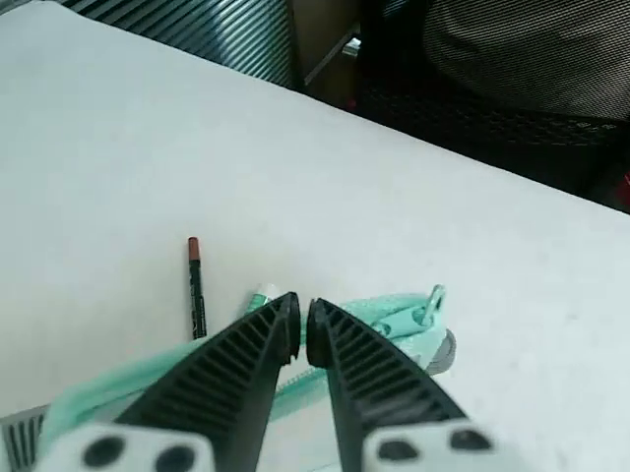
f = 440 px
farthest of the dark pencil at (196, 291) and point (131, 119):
point (131, 119)
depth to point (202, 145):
47.5 cm
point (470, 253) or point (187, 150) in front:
point (470, 253)
